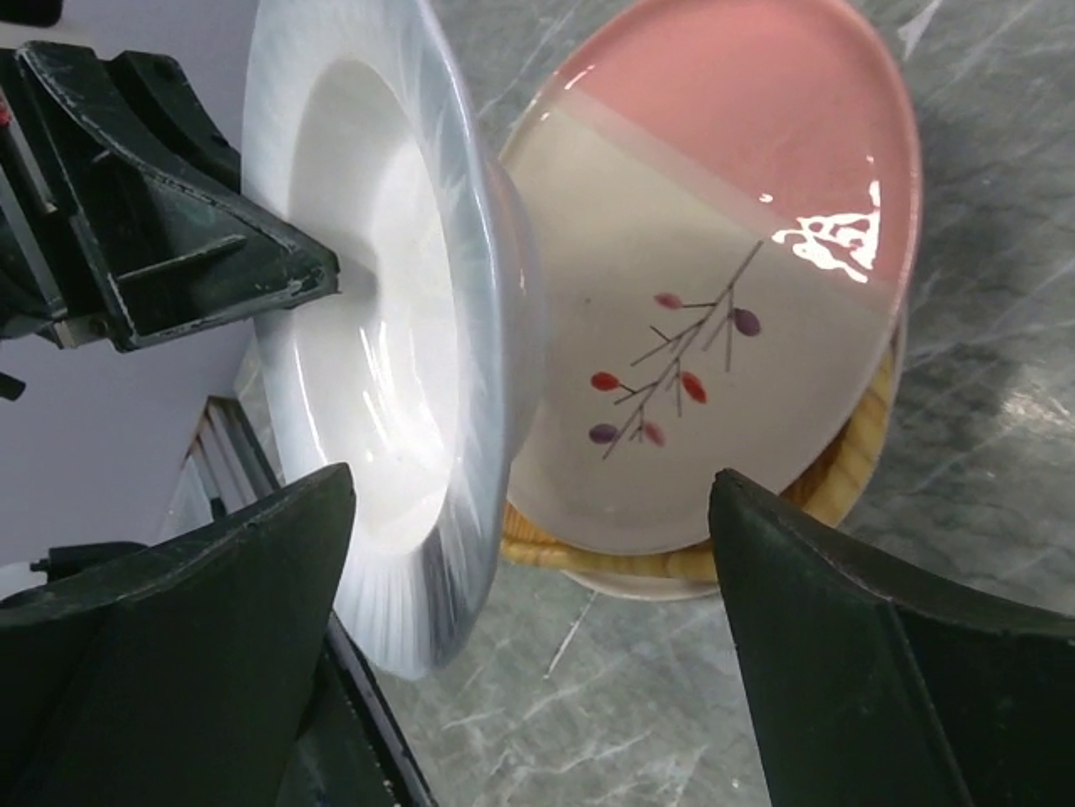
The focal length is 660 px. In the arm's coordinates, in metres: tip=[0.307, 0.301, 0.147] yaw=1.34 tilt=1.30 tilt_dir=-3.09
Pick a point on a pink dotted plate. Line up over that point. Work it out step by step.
Pink dotted plate: at (714, 168)
Where the gripper would land: (721, 516)
Error right in the picture ≈ 0.013 m
Error up in the picture ≈ 0.115 m
Picture right, in the arm's axes = (cos(yaw), sin(yaw)) = (cos(1.34), sin(1.34)) = (0.229, 0.973)
Picture up, in the arm's axes = (-sin(yaw), cos(yaw)) = (-0.973, 0.229)
Move = error right × picture right + error up × picture up = 0.013 × (0.229, 0.973) + 0.115 × (-0.973, 0.229) = (-0.109, 0.039) m
Target = tip + move = (0.307, 0.301) + (-0.109, 0.039) = (0.198, 0.340) m
Distance to move = √((-0.109)² + 0.039²) = 0.116 m
Lined up to begin with (within 0.02 m)? 0.116 ≥ 0.02, so no
